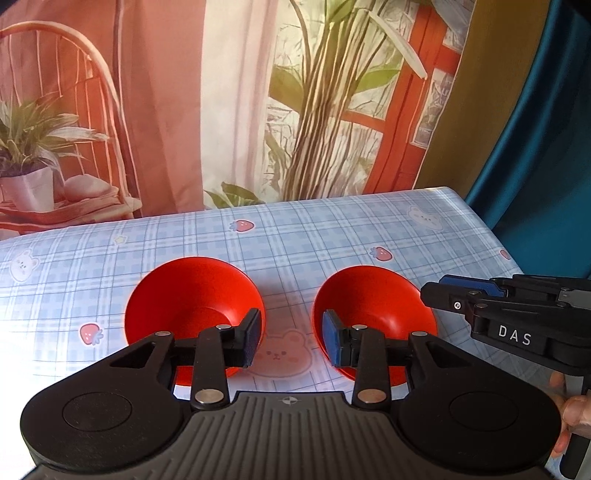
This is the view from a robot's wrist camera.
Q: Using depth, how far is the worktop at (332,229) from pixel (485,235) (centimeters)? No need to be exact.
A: 31 cm.
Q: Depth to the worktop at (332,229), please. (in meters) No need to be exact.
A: 0.37 m.
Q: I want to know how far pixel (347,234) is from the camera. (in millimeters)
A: 371 mm.
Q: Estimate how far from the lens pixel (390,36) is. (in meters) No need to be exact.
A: 0.29 m.
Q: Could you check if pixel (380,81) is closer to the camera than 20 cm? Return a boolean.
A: False
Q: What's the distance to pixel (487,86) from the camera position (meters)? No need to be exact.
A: 0.41 m.
